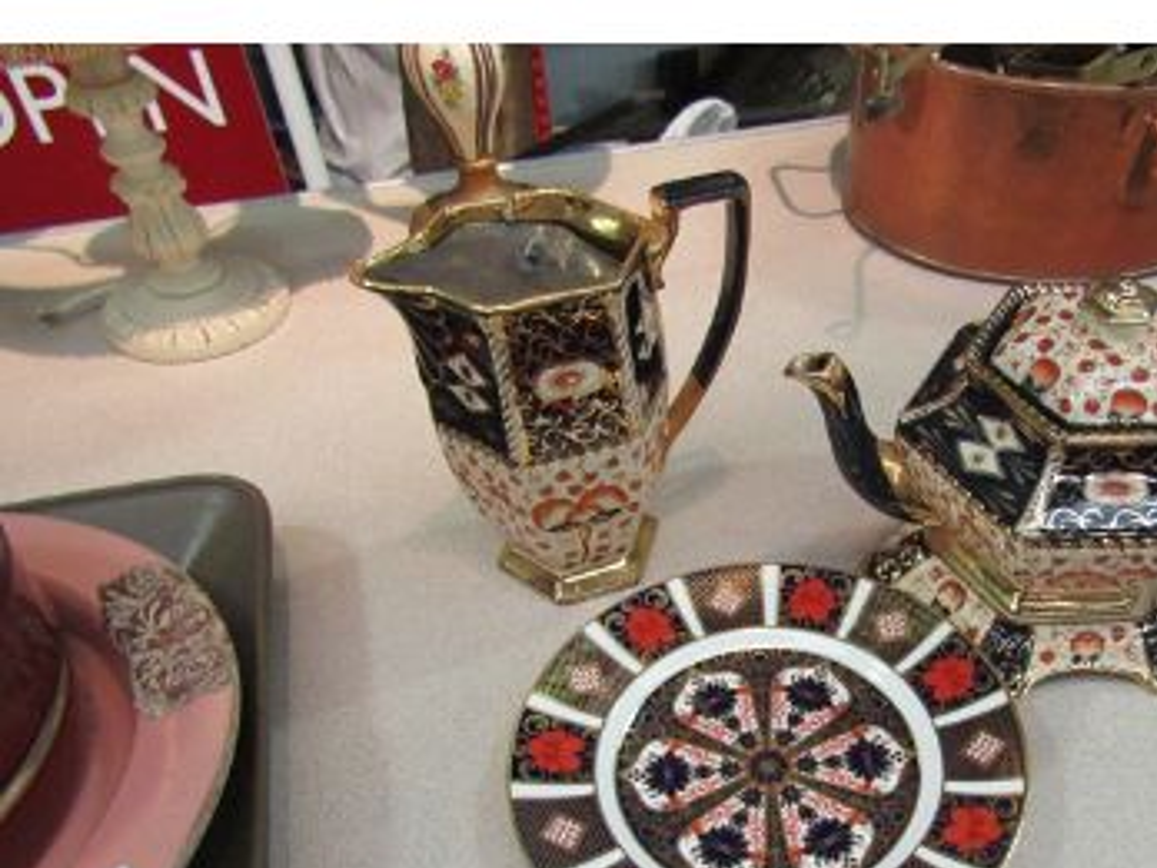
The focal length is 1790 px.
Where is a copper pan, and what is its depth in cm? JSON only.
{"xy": [1055, 164], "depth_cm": 98.2}
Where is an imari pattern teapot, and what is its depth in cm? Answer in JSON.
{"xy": [1075, 473], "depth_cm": 77.8}
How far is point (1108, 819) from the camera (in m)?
0.803
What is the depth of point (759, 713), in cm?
82.0
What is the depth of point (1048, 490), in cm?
78.1
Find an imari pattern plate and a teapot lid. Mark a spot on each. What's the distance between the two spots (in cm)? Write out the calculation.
Imari pattern plate: pixel (769, 779), depth ≈ 80.0 cm
Teapot lid: pixel (1112, 357), depth ≈ 76.8 cm
Gap in the image plane ≈ 23.6 cm
Depth gap = 80.0 − 76.8 = 3.2 cm
Distance = √(gap in the image plane² + depth gap²) = √(23.6² + 3.2²) = 23.8 cm
